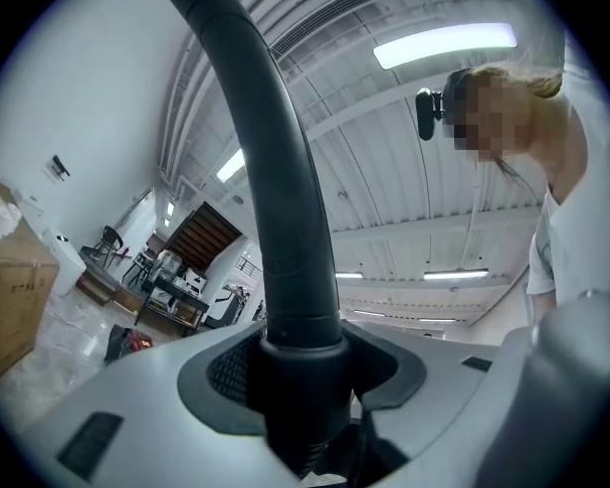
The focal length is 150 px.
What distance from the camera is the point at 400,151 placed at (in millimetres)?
1370

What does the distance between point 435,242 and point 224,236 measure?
4807mm

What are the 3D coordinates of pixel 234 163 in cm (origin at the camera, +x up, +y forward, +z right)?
(108.9, 180.3, -93.8)

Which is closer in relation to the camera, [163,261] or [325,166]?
[325,166]

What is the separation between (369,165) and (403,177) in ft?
1.461

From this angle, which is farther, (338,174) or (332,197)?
(332,197)

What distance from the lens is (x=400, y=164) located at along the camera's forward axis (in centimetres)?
148.3

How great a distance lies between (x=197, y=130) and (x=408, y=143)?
298.5 centimetres

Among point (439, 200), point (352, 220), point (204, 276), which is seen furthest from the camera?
point (204, 276)

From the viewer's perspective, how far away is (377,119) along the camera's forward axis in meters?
1.201

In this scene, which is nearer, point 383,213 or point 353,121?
point 353,121

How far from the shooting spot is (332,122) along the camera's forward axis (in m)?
1.266

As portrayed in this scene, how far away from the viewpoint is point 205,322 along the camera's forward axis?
290.2cm

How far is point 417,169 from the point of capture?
143.9 centimetres

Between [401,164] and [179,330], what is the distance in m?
4.395

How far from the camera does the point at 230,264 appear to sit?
11.488ft

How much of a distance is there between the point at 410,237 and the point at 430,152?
4.680 feet

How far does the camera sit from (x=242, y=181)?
2314 mm

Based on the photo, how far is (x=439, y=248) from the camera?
215.9 centimetres

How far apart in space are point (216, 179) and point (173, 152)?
99.2 centimetres

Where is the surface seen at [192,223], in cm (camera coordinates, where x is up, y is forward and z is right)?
(55.3, 348.6, -299.5)

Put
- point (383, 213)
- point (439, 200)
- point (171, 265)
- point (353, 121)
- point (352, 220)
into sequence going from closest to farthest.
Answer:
point (353, 121) < point (439, 200) < point (383, 213) < point (352, 220) < point (171, 265)

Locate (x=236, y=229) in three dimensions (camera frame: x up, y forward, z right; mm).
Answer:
(395, 3976, -1885)
